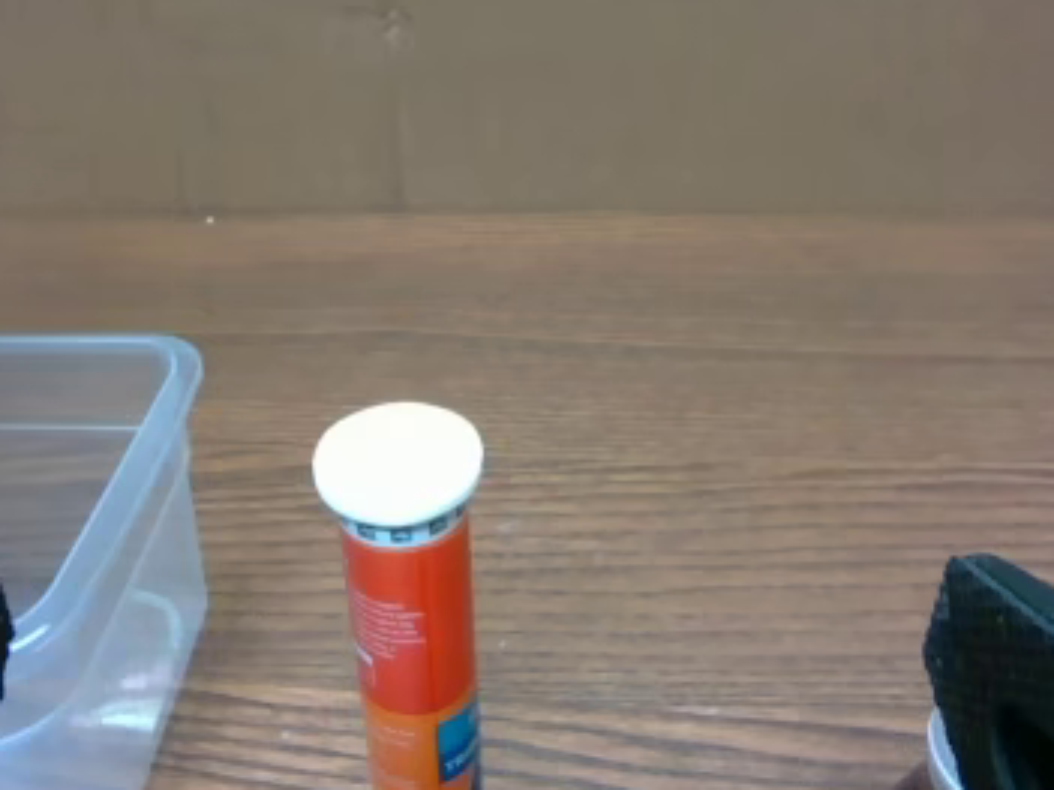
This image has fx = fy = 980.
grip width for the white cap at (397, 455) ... 3 centimeters.
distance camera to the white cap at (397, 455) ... 20 centimeters.
